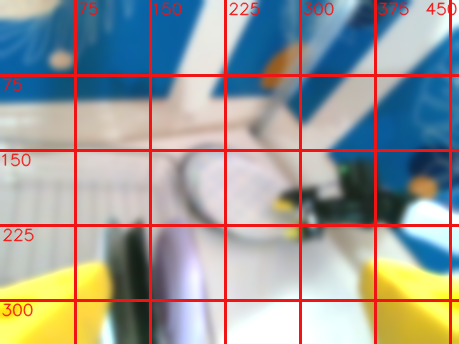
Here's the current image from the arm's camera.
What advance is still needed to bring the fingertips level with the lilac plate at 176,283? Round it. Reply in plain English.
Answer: The remaining forward travel before the fingers are even with the lilac plate at 176,283 is 19 centimeters.
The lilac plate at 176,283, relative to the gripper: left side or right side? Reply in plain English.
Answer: To center on the lilac plate at 176,283, the arm must translate left.
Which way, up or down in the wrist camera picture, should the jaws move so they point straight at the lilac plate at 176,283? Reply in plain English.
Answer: To be aimed dead at the lilac plate at 176,283, I should move in my camera view down.
